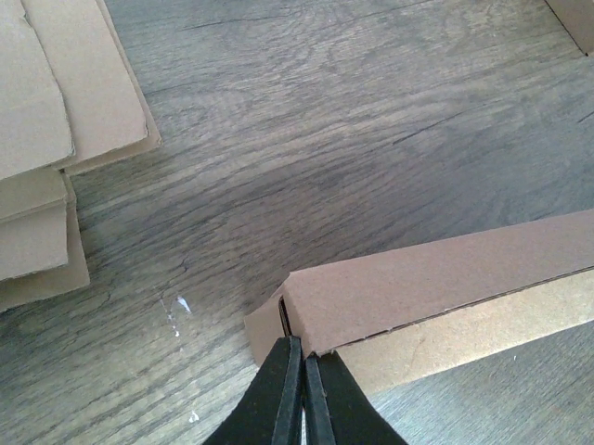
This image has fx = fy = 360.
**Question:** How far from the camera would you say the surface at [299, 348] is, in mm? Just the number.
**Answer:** 85

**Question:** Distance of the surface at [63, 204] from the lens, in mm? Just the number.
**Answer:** 207

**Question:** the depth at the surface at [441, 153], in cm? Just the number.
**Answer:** 28.6

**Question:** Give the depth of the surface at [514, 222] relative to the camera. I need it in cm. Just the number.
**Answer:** 28.5

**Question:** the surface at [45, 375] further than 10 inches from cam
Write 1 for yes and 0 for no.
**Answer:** 0

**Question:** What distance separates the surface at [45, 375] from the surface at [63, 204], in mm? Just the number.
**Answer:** 94

